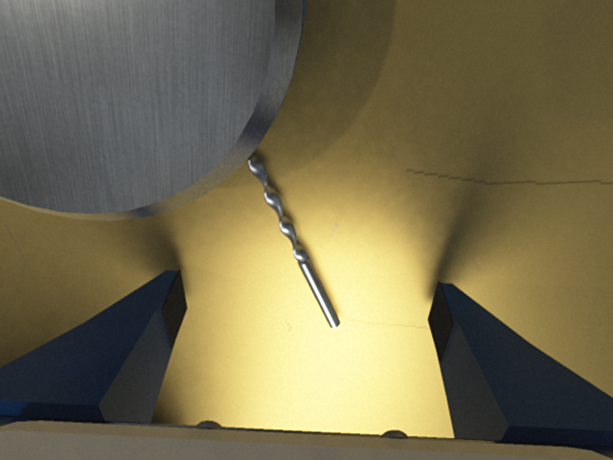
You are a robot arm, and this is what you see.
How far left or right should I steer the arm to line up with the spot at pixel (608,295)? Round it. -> Right: 0.10 meters.
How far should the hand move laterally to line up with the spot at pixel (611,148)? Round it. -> Right: 0.08 meters.
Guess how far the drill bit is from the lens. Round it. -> 0.12 meters.
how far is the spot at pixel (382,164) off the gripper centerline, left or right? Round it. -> Right: 0.02 meters.
